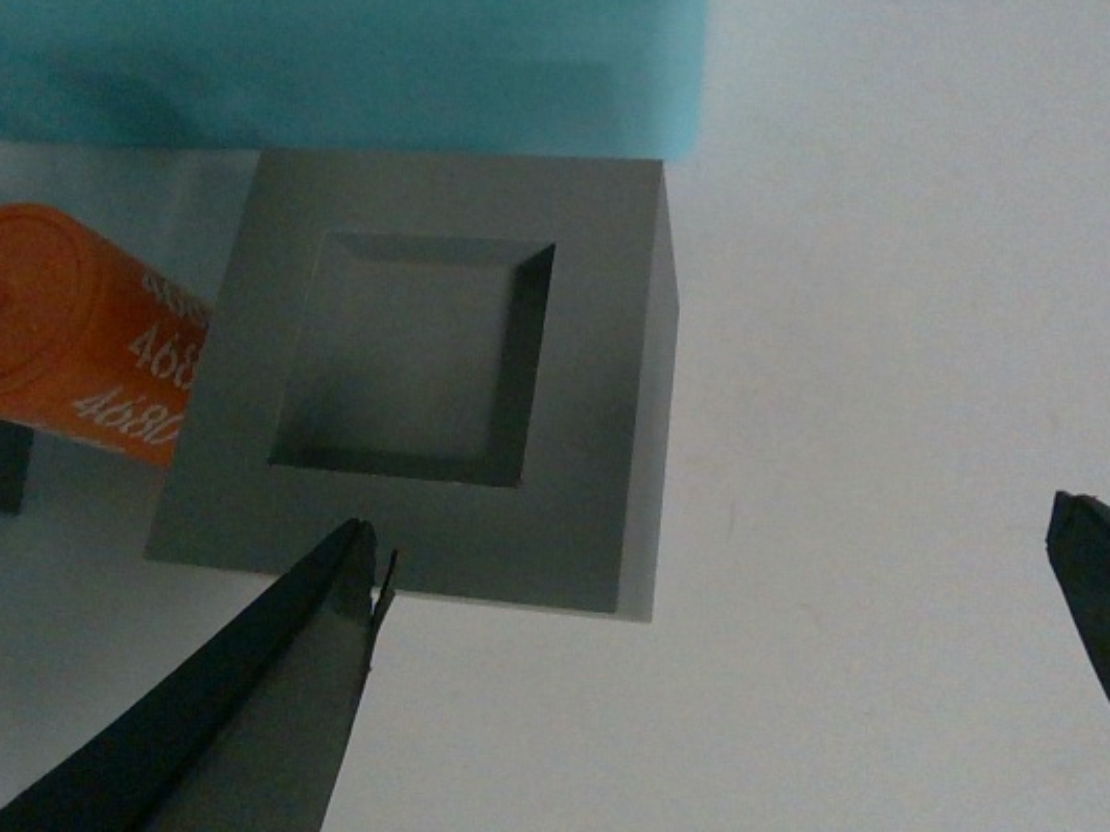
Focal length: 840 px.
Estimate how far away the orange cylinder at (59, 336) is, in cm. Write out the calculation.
Physical size ≈ 4.5 cm
Edges: (33, 425), (91, 231)
Size in the image = √((91 - 33)² + (425 - 231)²) = 202 px
Distance = focal length · physical size / size in the image = 840 · 4.5 / 202 = 18.7 cm
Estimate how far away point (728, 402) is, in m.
0.240
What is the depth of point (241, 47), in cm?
21.9
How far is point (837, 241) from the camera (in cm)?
25.5
